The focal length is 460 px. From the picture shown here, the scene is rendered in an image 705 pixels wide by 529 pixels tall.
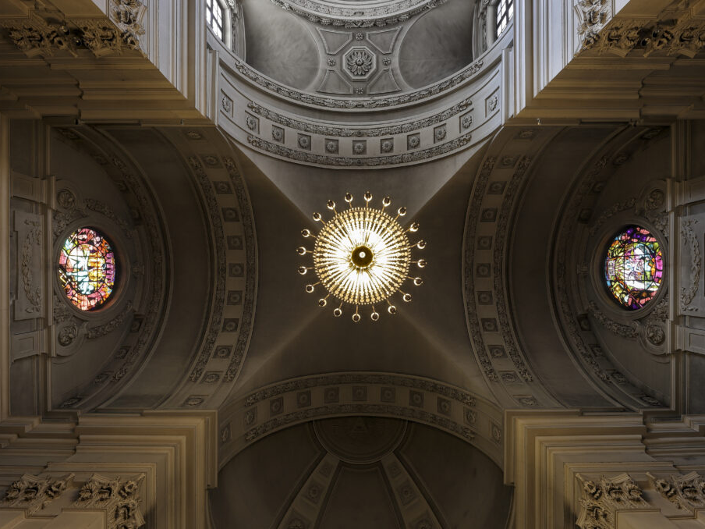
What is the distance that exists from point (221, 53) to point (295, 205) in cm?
326

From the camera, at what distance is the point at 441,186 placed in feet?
32.3

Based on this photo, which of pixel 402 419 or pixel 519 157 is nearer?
pixel 519 157

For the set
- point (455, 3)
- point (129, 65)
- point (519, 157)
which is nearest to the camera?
point (129, 65)

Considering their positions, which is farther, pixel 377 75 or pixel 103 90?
pixel 377 75

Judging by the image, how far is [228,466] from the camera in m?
10.1

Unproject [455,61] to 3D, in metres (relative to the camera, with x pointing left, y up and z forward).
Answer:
(-2.48, 4.91, 11.08)

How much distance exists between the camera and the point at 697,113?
745 centimetres

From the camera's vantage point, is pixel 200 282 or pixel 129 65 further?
pixel 200 282

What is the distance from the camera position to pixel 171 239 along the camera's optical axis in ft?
35.0

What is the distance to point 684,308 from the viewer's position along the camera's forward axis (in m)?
8.34

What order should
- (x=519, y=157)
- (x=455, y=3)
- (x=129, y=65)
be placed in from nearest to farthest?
(x=129, y=65) < (x=519, y=157) < (x=455, y=3)

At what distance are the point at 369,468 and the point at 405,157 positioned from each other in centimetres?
803

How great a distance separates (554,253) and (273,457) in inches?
327

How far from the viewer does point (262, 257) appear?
10.8m

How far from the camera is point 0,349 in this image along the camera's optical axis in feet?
24.9

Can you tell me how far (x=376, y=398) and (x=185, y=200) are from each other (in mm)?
6477

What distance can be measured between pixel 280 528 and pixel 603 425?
7.65 metres

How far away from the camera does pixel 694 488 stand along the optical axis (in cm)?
636

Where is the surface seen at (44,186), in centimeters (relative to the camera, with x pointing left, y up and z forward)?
(550, 140, 838)

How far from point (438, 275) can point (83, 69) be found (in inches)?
306

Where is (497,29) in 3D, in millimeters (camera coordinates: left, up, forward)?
(-3197, 5192, 10114)

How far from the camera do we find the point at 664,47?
573 centimetres
